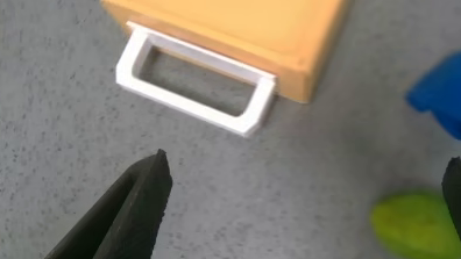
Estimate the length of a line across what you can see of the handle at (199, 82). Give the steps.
Real size ~ 14.7 cm
Edges: (124, 53), (267, 109)
Size in the image = sqrt((267 - 124)**2 + (109 - 53)**2) = 154 px
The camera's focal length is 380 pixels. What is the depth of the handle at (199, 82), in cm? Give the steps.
Depth = focal length * real size / size in the image = 380 * 14.7 / 154 = 36.3 cm
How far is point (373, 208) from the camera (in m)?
0.336
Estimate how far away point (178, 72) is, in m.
0.395
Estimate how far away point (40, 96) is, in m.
0.399
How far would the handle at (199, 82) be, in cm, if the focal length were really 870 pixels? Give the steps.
Depth = focal length * real size / size in the image = 870 * 14.7 / 154 = 83.0 cm
